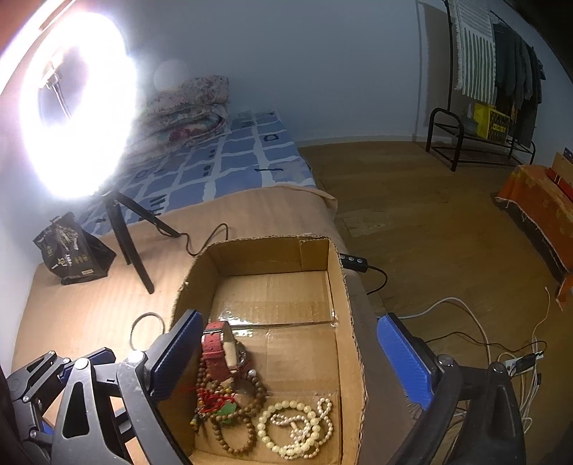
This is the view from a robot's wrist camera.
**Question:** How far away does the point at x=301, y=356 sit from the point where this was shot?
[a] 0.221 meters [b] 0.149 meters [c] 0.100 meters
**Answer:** [a]

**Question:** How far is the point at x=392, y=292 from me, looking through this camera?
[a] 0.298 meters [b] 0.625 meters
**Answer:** [b]

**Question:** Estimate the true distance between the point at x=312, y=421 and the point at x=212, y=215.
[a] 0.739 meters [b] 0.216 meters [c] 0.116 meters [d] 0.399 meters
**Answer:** [d]

